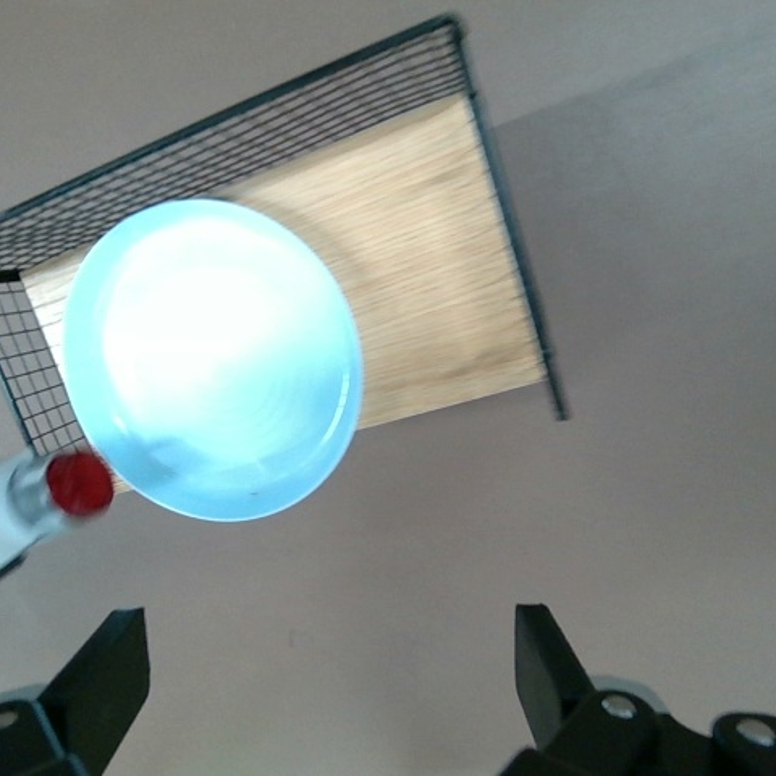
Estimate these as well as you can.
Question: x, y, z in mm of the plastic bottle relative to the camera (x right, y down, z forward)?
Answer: (-179, 57, 311)

